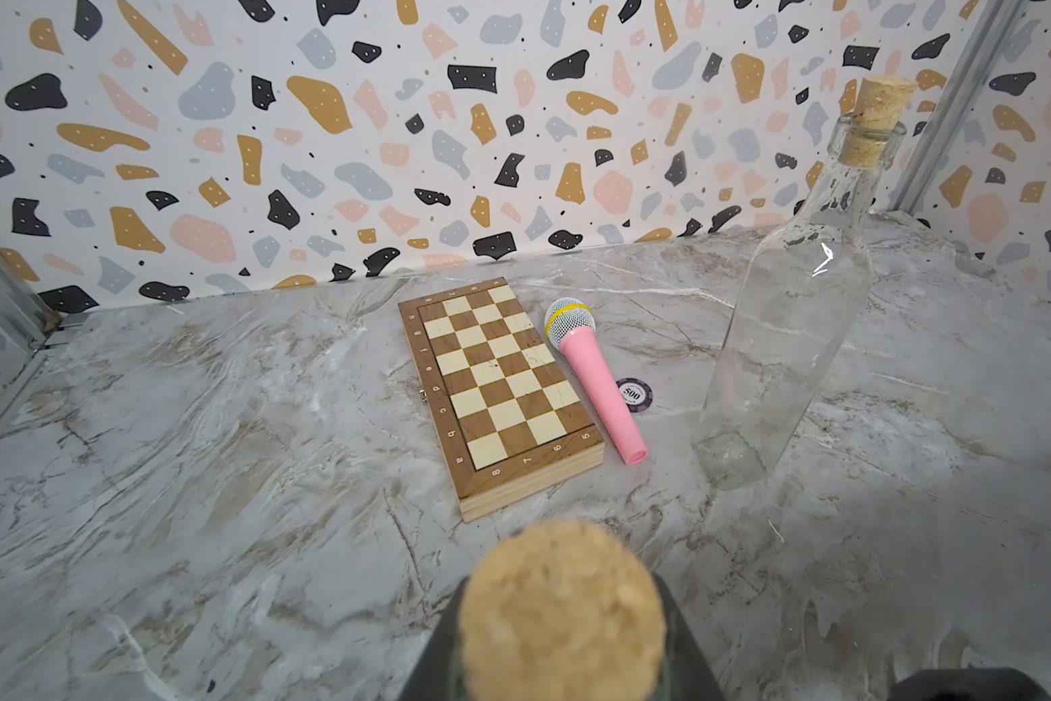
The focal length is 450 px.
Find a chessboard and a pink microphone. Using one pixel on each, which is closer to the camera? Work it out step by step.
Chessboard: at (520, 436), depth ≈ 36.4 cm
Pink microphone: at (569, 318), depth ≈ 44.2 cm
Depths: 36.4 < 44.2
Answer: chessboard
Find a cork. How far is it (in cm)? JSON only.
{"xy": [883, 99], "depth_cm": 20.5}
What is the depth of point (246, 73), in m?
0.438
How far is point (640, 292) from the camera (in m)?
0.550
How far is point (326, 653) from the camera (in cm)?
28.5
